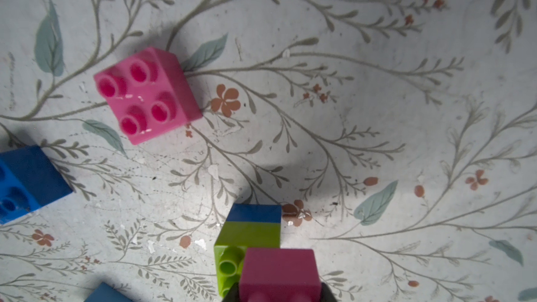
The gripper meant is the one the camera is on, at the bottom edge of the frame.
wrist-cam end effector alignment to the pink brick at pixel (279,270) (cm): 0.2 to the left, 1.8 up
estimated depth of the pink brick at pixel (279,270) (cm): 8.4
